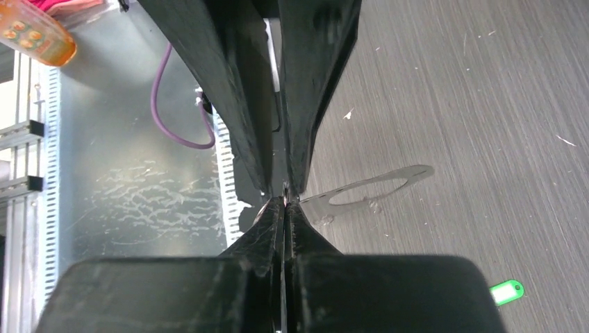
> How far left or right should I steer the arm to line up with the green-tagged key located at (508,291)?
28.3 centimeters right
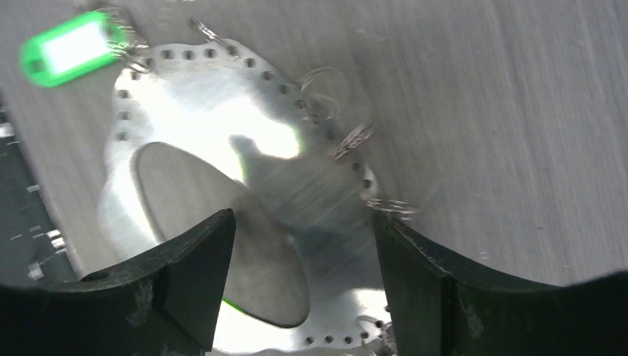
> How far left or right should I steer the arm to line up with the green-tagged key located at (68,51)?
10.5 centimeters left
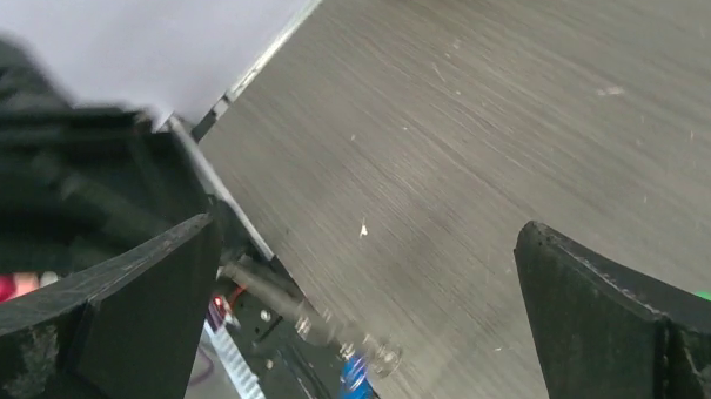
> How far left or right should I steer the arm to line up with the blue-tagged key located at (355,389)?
1.7 centimeters left
